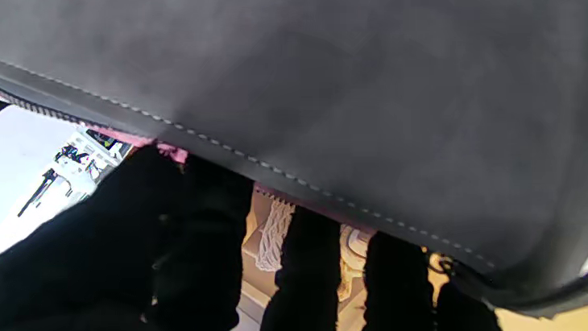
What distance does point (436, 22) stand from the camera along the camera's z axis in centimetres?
12.1

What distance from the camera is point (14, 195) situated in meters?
1.02

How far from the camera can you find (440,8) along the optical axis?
0.398ft

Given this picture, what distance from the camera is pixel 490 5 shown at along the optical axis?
0.403ft

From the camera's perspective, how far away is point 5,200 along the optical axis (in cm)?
100.1
